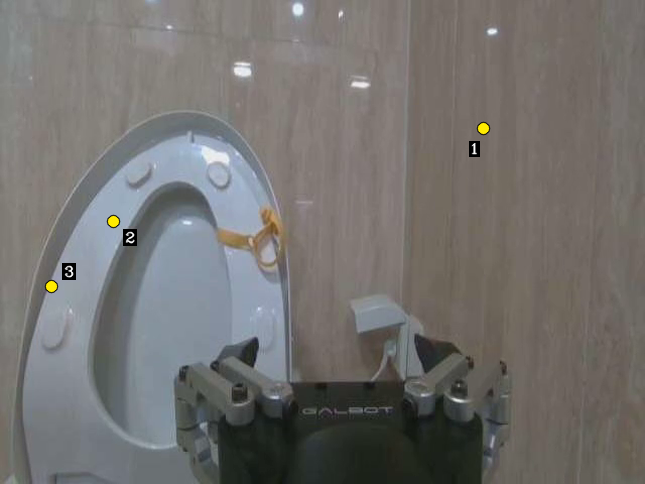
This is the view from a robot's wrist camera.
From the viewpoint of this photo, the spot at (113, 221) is 51.6 centimeters away.
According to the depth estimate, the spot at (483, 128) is 50.0 centimeters from the camera.
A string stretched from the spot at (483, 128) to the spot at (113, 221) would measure 59.6 centimeters.
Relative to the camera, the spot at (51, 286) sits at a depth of 47.8 centimeters.
